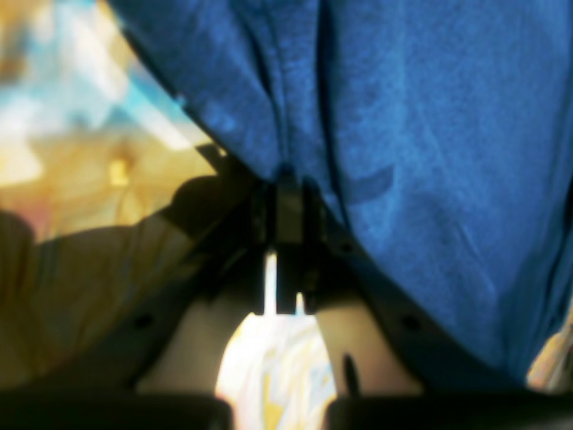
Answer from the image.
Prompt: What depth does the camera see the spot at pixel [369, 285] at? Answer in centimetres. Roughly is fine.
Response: About 7 centimetres.

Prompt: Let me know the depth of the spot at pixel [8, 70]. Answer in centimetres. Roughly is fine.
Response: Roughly 7 centimetres from the viewpoint.

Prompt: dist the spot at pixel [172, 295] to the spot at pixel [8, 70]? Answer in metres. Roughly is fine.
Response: Straight line: 0.06 metres.

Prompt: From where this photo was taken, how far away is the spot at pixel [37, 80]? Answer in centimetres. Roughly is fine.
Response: I'd estimate 8 centimetres.

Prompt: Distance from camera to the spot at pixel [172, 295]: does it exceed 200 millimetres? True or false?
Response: false

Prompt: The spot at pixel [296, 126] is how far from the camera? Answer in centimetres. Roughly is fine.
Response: It's roughly 12 centimetres from the lens.

